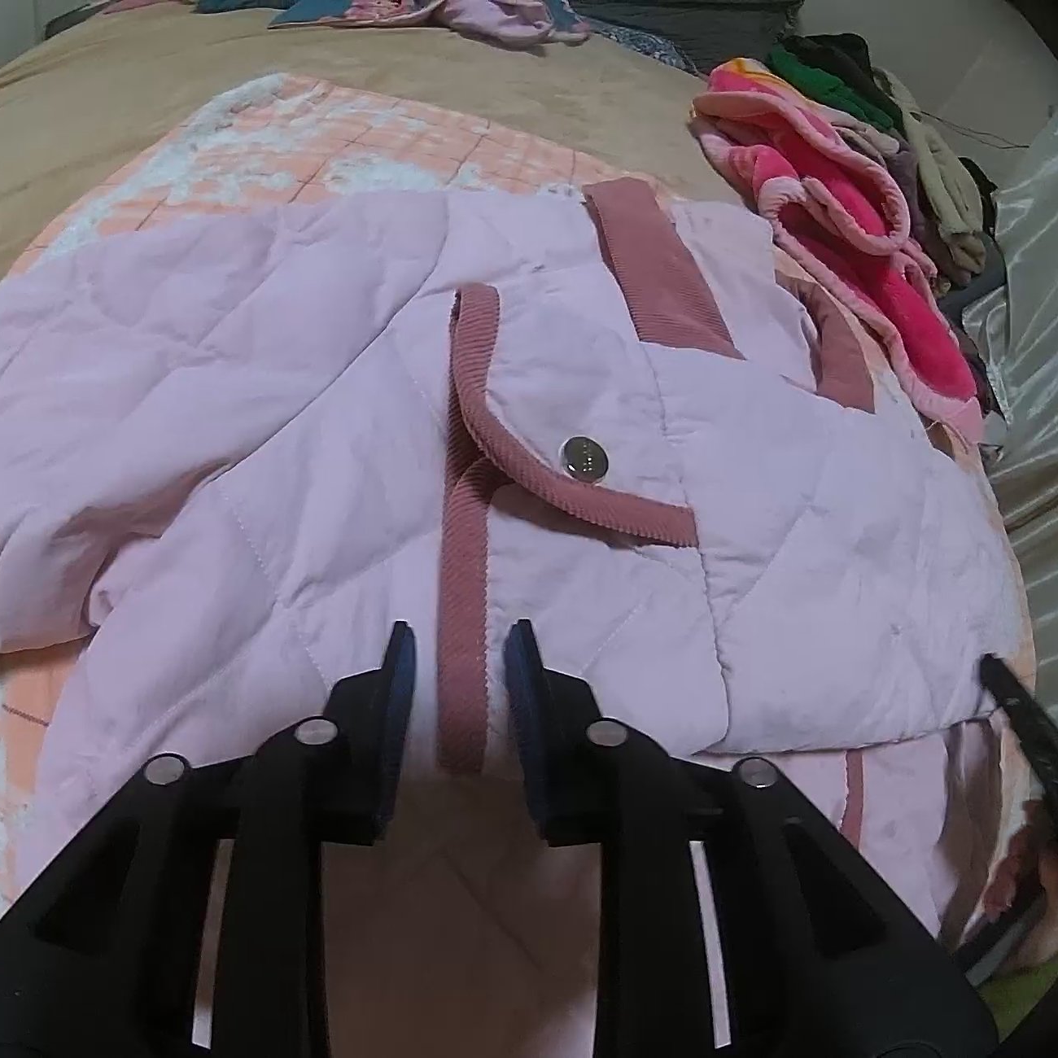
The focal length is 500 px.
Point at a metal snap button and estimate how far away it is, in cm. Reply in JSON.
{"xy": [584, 458], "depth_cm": 13.3}
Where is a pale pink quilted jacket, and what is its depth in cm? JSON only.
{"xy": [265, 440], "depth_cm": 13.5}
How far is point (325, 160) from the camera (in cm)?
25.5
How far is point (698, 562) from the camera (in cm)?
13.0
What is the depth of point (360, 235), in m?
0.183
